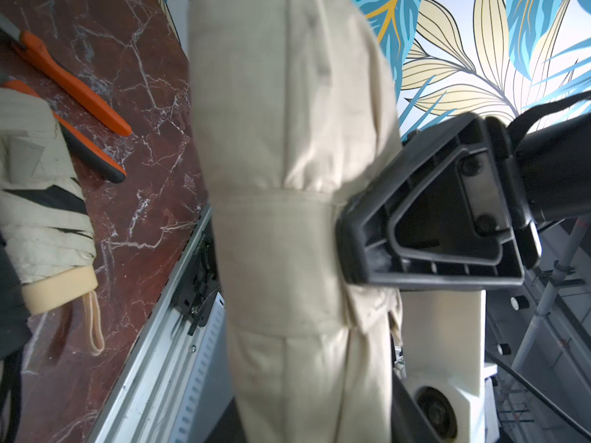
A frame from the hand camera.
Q1. Which one's nearer, pixel 198,429 or pixel 361,53?
A1. Pixel 361,53

Q2. Is pixel 109,399 in excess of 13 centimeters from the lens? Write 1 for yes and 0 for no.
A2. 1

Q3. Find the distance between pixel 355,232 and the camera. A rough figure will do.
A3. Around 6 centimeters

Q4. What depth does the camera see pixel 214,351 at? A rough figure will do.
A4. Around 43 centimeters

Q5. I want the depth gap: how far behind pixel 62,211 is pixel 52,12? A rough figure will do.
A5. Around 6 centimeters

